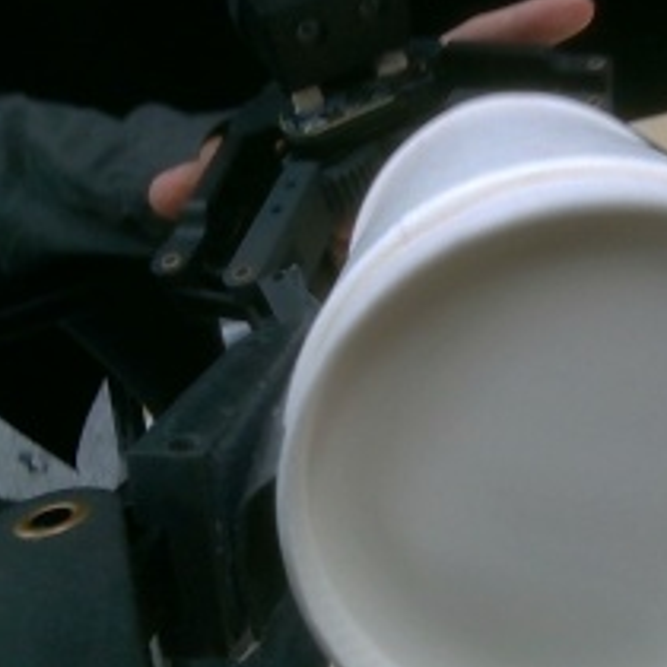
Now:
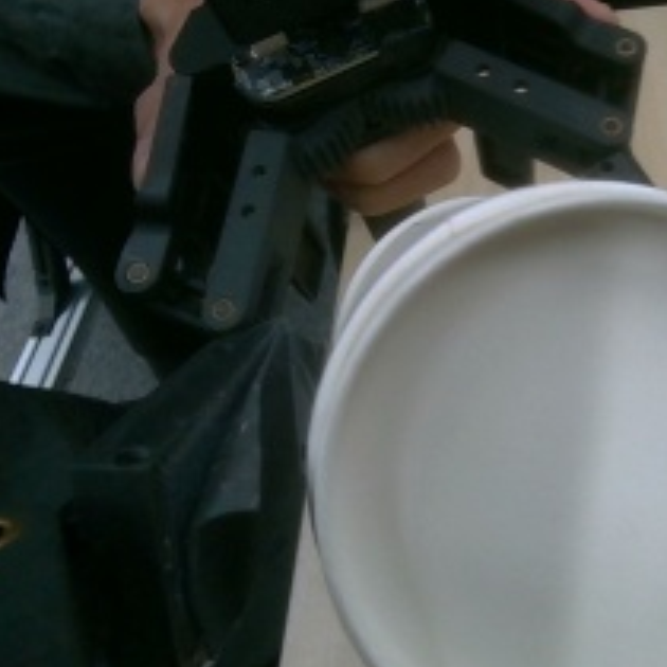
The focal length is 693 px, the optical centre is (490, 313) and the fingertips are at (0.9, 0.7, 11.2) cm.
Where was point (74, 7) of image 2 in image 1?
[145, 171]
